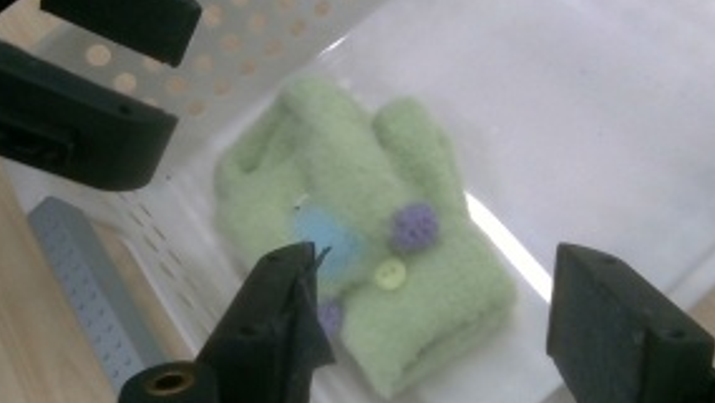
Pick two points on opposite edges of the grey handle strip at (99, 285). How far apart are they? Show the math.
Physical span ≈ 1.5 cm
Edge pixels: (69, 301), (118, 276)
Span in pixels = √((118 − 69)² + (301 − 276)²) = 55 px
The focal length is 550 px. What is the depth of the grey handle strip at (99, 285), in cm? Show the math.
Depth = focal length × physical span / span in pixels = 550 × 1.5 / 55 = 15.0 cm
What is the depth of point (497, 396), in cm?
19.6
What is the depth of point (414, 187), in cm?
18.6
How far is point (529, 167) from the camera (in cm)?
22.8
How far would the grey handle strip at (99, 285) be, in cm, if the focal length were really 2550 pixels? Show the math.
Depth = focal length × physical span / span in pixels = 2550 × 1.5 / 55 = 69.5 cm
